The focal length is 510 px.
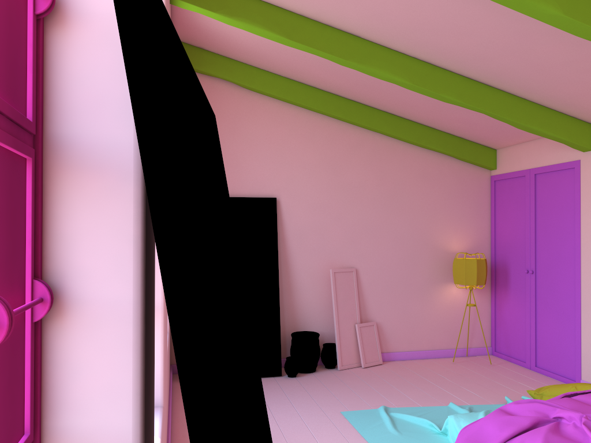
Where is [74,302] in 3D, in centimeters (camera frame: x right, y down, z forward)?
(-45, 15, 105)

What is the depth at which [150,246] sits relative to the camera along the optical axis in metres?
1.30

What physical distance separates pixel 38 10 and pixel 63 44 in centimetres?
8

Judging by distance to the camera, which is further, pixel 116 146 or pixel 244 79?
pixel 244 79

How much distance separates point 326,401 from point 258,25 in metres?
3.78

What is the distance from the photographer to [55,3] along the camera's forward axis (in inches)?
40.2

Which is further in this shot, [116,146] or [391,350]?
[391,350]

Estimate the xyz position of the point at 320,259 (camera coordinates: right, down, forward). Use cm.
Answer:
(33, 43, 679)

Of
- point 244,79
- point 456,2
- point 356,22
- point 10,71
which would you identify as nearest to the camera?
point 10,71

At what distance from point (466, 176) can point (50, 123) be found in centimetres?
692

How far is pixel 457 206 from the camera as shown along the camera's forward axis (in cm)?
726

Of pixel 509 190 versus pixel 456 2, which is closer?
pixel 456 2

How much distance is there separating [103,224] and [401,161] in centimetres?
636

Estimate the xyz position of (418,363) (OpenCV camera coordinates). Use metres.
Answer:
(1.64, 1.83, 6.85)

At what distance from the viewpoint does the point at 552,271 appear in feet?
20.3

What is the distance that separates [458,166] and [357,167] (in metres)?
1.52

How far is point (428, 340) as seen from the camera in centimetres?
713

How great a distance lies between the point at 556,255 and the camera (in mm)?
6127

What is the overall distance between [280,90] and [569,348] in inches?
183

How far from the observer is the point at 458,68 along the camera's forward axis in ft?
16.7

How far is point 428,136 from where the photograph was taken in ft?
23.0

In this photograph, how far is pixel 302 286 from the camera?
22.1 ft

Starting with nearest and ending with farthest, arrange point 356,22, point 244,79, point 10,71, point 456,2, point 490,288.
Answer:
point 10,71, point 456,2, point 356,22, point 244,79, point 490,288
